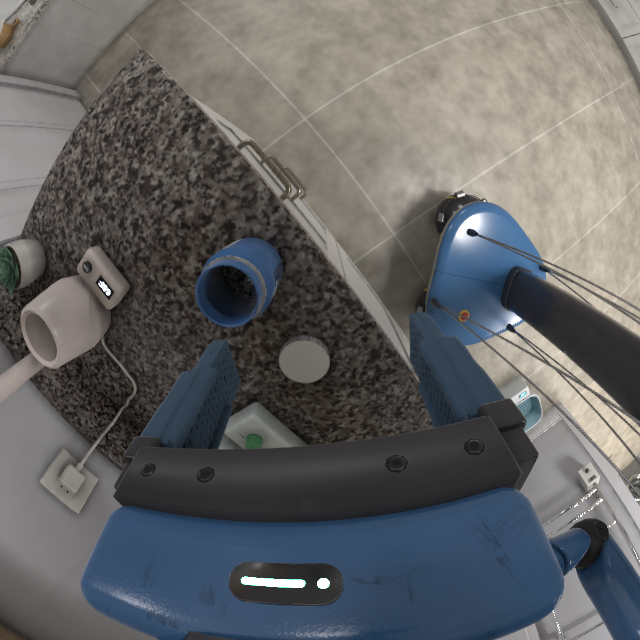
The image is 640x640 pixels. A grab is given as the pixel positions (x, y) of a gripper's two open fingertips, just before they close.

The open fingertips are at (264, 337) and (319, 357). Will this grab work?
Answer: No

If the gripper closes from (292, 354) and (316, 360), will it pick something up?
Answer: No

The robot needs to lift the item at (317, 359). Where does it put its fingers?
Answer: [[272, 354], [335, 361]]

